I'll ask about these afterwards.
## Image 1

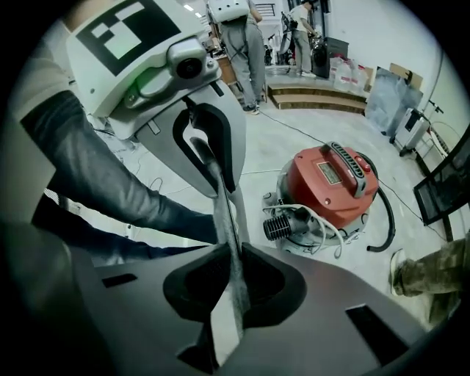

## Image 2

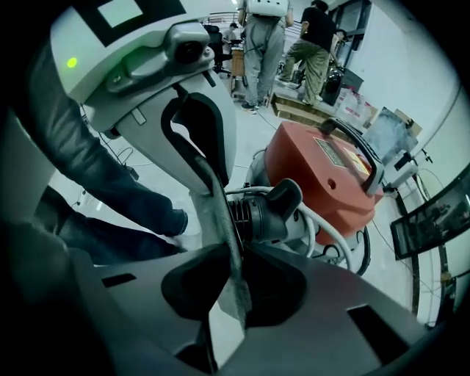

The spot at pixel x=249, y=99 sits 1.067 m from the camera.
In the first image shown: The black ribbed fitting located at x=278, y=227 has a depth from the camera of 0.219 m.
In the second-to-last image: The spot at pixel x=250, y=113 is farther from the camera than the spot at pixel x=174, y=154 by 1.152 m.
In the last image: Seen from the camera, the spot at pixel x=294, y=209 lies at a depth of 0.094 m.
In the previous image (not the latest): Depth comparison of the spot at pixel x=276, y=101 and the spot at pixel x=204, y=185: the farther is the spot at pixel x=276, y=101.
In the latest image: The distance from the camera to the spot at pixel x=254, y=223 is 0.114 m.
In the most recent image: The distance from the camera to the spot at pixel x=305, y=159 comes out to 0.107 m.
